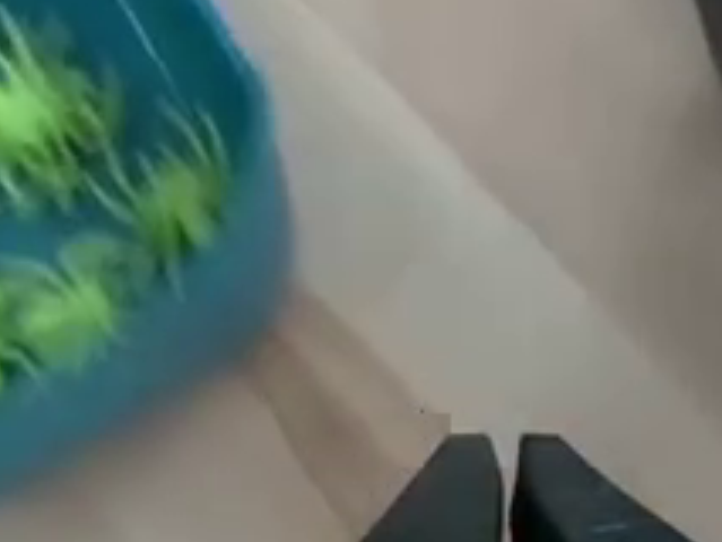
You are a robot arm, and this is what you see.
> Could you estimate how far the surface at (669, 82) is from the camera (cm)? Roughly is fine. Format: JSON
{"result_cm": 20}
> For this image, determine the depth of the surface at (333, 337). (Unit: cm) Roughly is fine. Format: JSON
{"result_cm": 19}
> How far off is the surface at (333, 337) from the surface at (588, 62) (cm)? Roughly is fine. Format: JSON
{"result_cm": 7}
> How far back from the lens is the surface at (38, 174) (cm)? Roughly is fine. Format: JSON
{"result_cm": 20}
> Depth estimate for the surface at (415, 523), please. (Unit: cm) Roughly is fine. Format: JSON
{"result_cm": 8}
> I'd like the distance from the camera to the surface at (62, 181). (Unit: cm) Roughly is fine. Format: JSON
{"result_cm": 20}
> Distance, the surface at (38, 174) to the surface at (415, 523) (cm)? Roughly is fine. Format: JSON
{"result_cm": 14}
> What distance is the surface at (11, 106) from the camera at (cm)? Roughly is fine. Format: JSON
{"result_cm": 20}
